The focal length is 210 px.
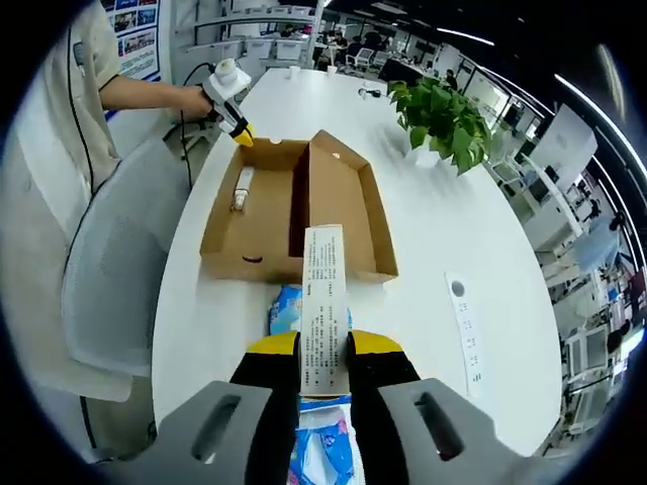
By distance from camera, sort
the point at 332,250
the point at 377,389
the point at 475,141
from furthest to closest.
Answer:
1. the point at 475,141
2. the point at 332,250
3. the point at 377,389

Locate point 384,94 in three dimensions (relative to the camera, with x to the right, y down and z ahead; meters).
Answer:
(0.389, -0.939, 1.116)

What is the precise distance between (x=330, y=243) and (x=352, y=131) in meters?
0.658

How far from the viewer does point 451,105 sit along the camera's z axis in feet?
1.341

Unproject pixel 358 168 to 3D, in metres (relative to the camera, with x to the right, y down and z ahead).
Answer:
(0.083, -0.175, 0.503)

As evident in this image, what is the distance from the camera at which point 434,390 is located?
4.8 centimetres

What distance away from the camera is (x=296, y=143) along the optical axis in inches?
16.99

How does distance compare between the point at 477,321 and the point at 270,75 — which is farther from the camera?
the point at 270,75

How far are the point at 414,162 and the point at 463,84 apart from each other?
6834 mm

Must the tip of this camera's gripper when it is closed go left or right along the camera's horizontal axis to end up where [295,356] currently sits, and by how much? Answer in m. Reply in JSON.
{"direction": "left", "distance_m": 0.024}

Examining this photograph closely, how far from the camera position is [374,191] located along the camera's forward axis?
17.68 inches

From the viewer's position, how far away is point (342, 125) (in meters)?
0.696

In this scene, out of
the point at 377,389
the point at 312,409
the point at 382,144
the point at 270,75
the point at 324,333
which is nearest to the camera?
the point at 377,389

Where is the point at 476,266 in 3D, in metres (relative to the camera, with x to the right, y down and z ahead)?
(0.390, 0.071, 0.444)

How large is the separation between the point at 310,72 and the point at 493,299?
1668 millimetres

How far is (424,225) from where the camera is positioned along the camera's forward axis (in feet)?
1.579

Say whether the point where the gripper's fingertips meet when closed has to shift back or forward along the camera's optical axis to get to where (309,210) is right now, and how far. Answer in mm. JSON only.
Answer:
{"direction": "forward", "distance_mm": 194}

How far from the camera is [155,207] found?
0.329 meters

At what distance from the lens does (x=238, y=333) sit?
0.283 m

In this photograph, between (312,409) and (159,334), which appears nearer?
(312,409)

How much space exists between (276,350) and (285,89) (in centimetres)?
113.8

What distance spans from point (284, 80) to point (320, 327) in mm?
1329

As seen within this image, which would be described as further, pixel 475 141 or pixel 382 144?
pixel 382 144

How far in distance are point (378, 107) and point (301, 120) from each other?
494 mm

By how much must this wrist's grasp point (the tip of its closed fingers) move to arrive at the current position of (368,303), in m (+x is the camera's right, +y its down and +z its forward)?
(0.064, 0.056, 0.222)

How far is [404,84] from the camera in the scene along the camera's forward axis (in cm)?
50.1

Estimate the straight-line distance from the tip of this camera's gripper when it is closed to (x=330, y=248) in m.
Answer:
0.054
